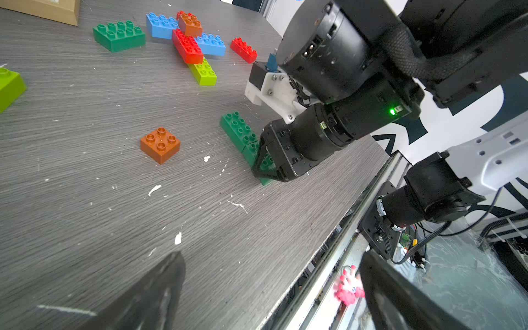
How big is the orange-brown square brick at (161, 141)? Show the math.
Actual size: about 3.6 cm
Opposite edges: (150, 156), (169, 132)
Size in pixels = sqrt((169 - 150)^2 + (156 - 132)^2) = 31 px
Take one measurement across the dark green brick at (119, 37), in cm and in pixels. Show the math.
Actual size: about 4.6 cm
Opposite edges: (117, 21), (121, 50)
Size in pixels = sqrt((121 - 117)^2 + (50 - 21)^2) = 29 px
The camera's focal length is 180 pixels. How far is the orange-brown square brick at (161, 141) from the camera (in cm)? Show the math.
Depth = focal length * actual size / size in pixels = 180 * 3.6 / 31 = 20.9 cm
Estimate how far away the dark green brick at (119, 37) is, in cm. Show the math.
Depth = focal length * actual size / size in pixels = 180 * 4.6 / 29 = 28.6 cm
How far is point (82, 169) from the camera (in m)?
0.191
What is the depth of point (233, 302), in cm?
19.1
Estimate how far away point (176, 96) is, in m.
0.306
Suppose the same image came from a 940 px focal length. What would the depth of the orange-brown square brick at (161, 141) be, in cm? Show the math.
Depth = focal length * actual size / size in pixels = 940 * 3.6 / 31 = 109.2 cm
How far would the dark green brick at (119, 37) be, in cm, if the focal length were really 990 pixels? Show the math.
Depth = focal length * actual size / size in pixels = 990 * 4.6 / 29 = 157.0 cm
